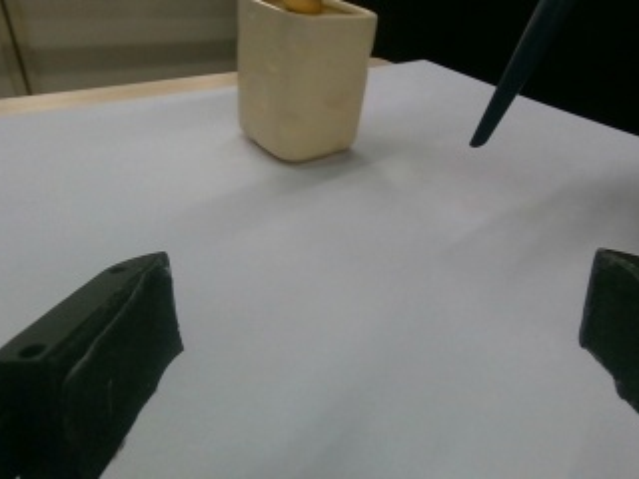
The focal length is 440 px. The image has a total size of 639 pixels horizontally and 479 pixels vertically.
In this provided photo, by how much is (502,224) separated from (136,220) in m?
0.24

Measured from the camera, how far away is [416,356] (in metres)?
0.20

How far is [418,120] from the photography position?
454 mm

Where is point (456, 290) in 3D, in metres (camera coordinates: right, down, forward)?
(0.078, 0.029, 0.244)

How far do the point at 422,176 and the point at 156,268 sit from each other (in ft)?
0.97

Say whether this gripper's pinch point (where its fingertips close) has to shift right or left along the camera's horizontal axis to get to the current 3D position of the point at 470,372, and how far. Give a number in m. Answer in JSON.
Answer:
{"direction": "right", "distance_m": 0.056}

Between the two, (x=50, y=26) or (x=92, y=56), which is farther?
(x=92, y=56)

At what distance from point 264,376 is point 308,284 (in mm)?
62

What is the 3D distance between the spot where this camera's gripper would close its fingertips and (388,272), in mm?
140

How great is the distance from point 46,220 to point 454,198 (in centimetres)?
27.2

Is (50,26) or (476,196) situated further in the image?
(50,26)

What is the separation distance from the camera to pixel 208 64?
165.3 centimetres

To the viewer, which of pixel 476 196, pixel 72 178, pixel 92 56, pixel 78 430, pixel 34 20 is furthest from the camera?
pixel 92 56

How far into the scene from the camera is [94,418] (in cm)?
6.6

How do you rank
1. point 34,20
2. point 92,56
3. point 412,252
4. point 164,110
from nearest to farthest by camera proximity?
1. point 412,252
2. point 164,110
3. point 34,20
4. point 92,56

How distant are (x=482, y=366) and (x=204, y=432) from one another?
0.13 metres

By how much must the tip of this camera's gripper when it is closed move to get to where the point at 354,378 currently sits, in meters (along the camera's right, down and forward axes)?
(0.002, 0.053, 0.077)

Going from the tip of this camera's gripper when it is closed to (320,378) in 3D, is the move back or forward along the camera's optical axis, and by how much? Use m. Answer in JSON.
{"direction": "forward", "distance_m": 0.075}

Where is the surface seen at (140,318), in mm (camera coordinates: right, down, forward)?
(-32, 14, 79)

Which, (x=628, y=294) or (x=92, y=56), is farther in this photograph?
(x=92, y=56)

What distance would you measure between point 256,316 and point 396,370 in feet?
0.23

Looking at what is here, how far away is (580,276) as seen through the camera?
267 millimetres

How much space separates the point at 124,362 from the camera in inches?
2.92

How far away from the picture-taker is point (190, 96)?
0.43 m

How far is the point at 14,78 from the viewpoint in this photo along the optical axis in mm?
1253

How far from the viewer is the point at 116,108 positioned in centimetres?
38.9

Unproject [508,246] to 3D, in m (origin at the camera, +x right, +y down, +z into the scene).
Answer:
(0.127, 0.005, 0.285)
